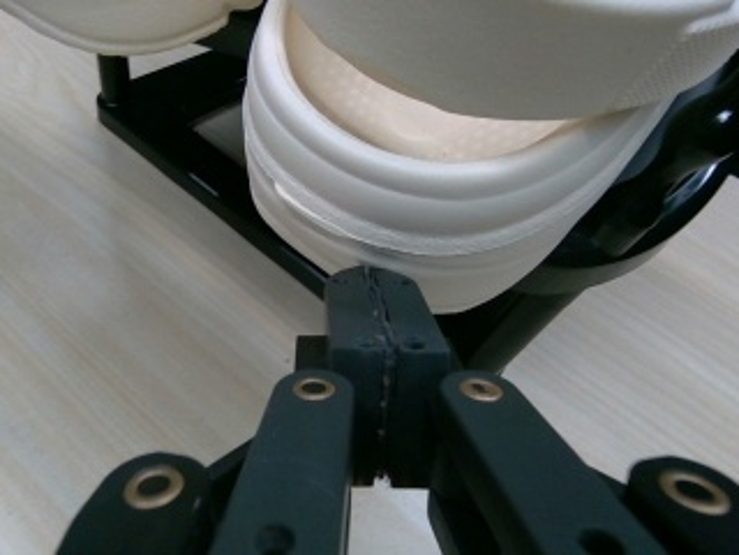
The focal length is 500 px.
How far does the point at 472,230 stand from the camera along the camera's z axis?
0.10m

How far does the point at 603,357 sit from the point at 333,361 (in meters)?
0.24

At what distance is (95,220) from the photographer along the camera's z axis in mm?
240

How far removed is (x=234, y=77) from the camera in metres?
0.32

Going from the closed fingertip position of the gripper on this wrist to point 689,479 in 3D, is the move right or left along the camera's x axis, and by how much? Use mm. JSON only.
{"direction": "right", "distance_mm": 37}

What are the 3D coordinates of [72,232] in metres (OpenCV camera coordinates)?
(-0.145, -0.022, 0.232)

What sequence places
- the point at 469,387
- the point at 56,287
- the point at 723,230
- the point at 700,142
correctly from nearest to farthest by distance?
the point at 469,387 → the point at 700,142 → the point at 56,287 → the point at 723,230

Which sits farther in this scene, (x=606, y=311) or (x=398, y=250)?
(x=606, y=311)

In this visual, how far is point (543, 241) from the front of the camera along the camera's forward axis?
0.351 feet

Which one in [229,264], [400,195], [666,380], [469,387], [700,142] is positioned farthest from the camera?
[666,380]

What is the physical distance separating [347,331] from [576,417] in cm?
20.6

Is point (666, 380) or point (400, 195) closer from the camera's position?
point (400, 195)

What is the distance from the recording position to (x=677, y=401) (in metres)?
0.28

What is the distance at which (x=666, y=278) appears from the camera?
1.105ft

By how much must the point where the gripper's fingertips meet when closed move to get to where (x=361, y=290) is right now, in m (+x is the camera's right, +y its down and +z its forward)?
(0.000, -0.004, -0.015)

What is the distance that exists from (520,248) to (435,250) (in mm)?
18

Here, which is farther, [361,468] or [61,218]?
[61,218]

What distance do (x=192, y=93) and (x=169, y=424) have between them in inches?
8.11

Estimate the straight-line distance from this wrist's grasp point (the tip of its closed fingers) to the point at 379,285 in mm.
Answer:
13

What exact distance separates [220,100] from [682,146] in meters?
0.27

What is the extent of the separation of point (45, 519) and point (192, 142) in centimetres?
19.5

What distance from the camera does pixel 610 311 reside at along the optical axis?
0.996 ft

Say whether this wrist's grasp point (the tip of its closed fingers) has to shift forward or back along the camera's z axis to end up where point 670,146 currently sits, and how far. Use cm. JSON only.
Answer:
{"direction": "forward", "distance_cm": 2.3}

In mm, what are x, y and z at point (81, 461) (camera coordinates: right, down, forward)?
(-107, 68, 176)

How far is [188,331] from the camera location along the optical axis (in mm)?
219

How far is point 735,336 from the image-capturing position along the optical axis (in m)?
0.32

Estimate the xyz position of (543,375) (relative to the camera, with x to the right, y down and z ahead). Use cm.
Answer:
(8.7, 4.9, 26.1)
